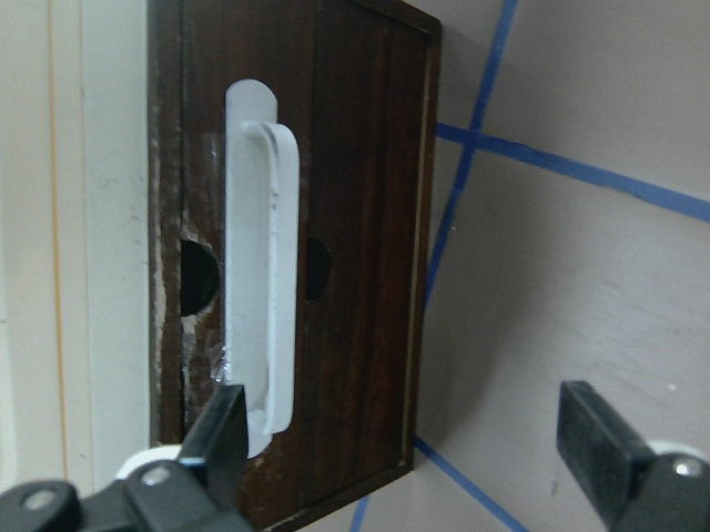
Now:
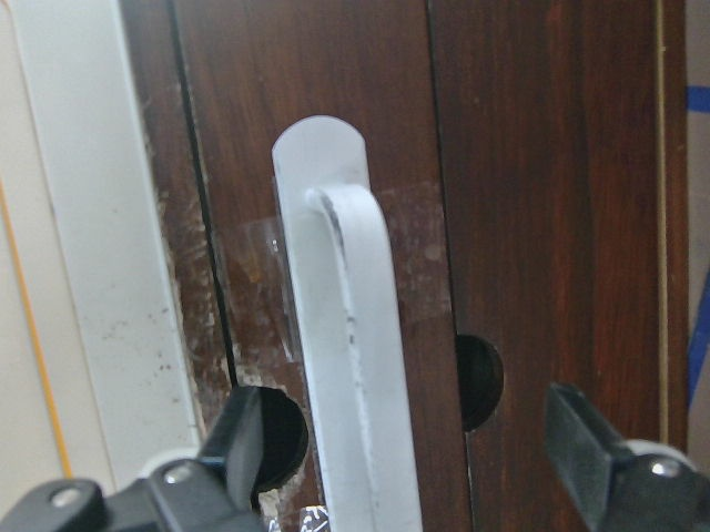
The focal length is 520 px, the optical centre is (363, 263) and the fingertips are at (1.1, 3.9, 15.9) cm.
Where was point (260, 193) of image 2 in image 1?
[215, 117]
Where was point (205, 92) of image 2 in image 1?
[194, 46]
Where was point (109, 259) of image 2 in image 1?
[114, 135]
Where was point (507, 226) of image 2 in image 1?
[342, 177]
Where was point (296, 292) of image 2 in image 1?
[229, 184]
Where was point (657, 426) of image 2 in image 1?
[407, 320]
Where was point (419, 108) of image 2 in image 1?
[305, 92]
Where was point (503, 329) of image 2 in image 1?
[333, 240]
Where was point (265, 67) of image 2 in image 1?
[228, 41]
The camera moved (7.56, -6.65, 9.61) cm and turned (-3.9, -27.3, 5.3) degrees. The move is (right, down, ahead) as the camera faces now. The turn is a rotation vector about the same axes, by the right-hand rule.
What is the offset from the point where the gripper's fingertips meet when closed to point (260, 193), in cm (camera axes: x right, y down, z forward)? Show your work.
Match in image 1: (215, 117)
Lens distortion: small
With the camera's turn undone = (215, 117) rotated by (3.9, 27.3, -5.3) degrees = (453, 84)
Disparity in x = 453 - 260 = 193 px
Pixels from centre = 453 - 363 = 90 px
Depth = (focal length * move right - pixels from centre * move ahead) / disparity = (520 * 7.56 - 90 * 9.61) / 193 = (3931.2 - 864.9) / 193 = 3066.3 / 193 = 15.9 cm
Right of the camera = (x - centre x) * depth / focal length = (260 - 363) * 15.9 / 520 = -3.1 cm
Down from the camera = (y - centre y) * depth / focal length = (193 - 263) * 15.9 / 520 = -2.1 cm
From the fingertips = (right, down, depth) - fingertips = (-3.1, -2.1, 15.9) - (1.1, 3.9, 15.9) = (-4.2, -6.0, 0.0) cm
If I closed now, would that point be between the fingertips? no
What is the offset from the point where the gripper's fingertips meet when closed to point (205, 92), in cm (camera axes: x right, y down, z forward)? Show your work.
Match in image 1: (194, 46)
Lens distortion: small
With the camera's turn undone = (194, 46) rotated by (3.9, 27.3, -5.3) degrees = (426, 19)
Disparity in x = 426 - 205 = 221 px
Pixels from centre = 426 - 363 = 63 px
Depth = (focal length * move right - pixels from centre * move ahead) / disparity = (520 * 7.56 - 63 * 9.61) / 221 = (3931.2 - 605.43) / 221 = 3325.77 / 221 = 15.0 cm
Right of the camera = (x - centre x) * depth / focal length = (205 - 363) * 15.0 / 520 = -4.6 cm
Down from the camera = (y - centre y) * depth / focal length = (92 - 263) * 15.0 / 520 = -4.9 cm
From the fingertips = (right, down, depth) - fingertips = (-4.6, -4.9, 15.0) - (1.1, 3.9, 15.9) = (-5.7, -8.8, -0.9) cm
If I closed now, would that point be between the fingertips? no
